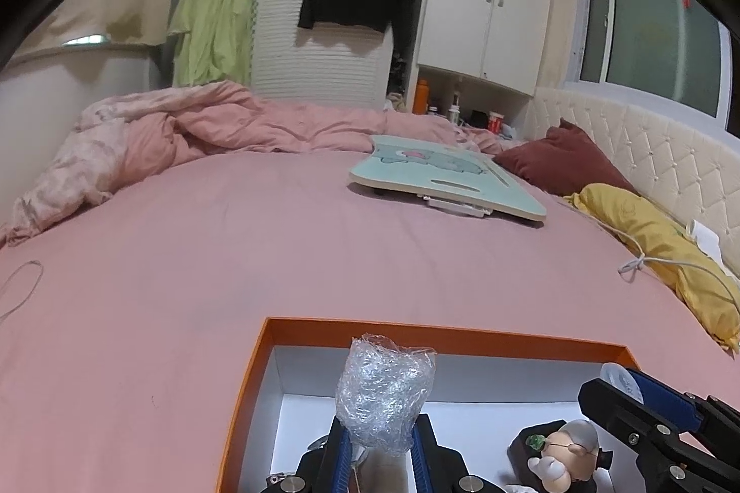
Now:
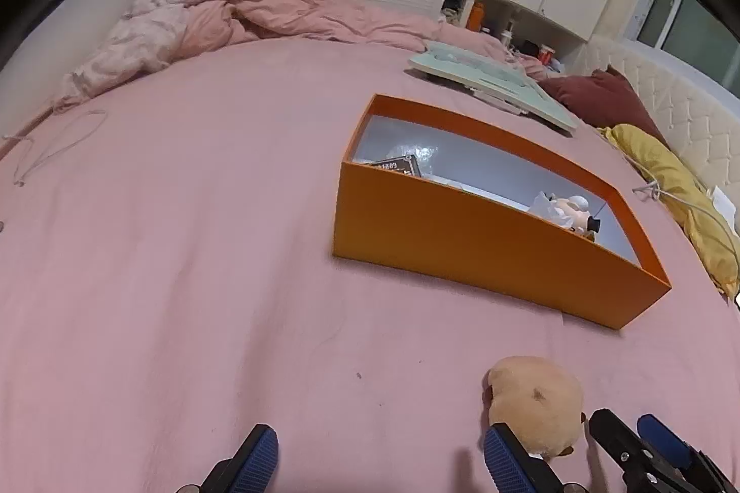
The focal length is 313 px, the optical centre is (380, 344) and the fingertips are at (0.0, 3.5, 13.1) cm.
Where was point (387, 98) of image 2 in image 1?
[286, 322]
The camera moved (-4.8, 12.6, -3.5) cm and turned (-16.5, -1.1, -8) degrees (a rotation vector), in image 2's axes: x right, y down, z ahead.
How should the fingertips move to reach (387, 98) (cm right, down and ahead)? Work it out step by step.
In image 1: (286, 322)
Lens distortion: too large to triangulate
Depth by eye ≈ 18.4 cm
Right of the camera ≈ 0.5 cm
Down from the camera ≈ -18.7 cm
Offset = (right, down, depth) - fingertips = (0.5, -18.7, 18.4) - (0.0, 3.5, 13.1) = (0.5, -22.2, 5.3) cm
Between the fingers? no
